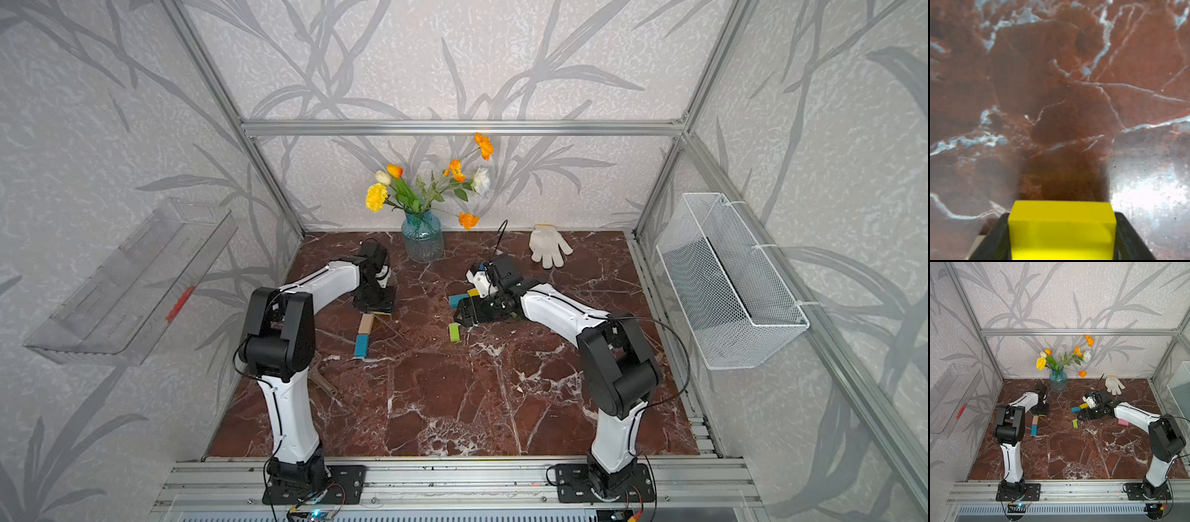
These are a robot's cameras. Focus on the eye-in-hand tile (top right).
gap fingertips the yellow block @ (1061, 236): 11 millimeters
